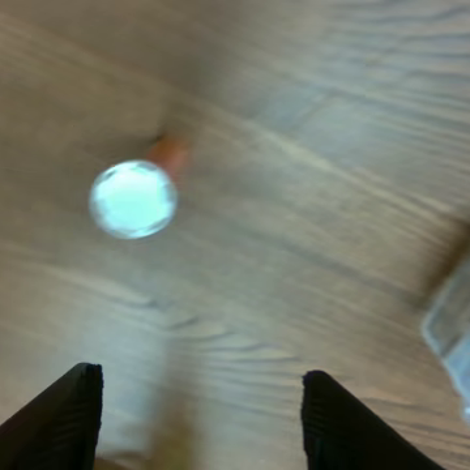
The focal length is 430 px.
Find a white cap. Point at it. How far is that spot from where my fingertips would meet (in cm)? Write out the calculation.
Where the fingertips would meet: pixel (195, 386), depth ≈ 9.5 cm
White cap: pixel (133, 189), depth ≈ 18.1 cm
Forward = object depth − fingertip depth = 18.1 − 9.5 = 8.6 cm
Right of the fingertips ≈ -2.7 cm
Down from the fingertips ≈ -5.3 cm
Straight-line distance = √(forward² + right² + down²) = √(8.6² + (-2.7)² + (-5.3)²) = 10.5 cm
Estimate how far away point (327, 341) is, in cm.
35.8
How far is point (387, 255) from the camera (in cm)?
33.0
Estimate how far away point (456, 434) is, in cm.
38.3
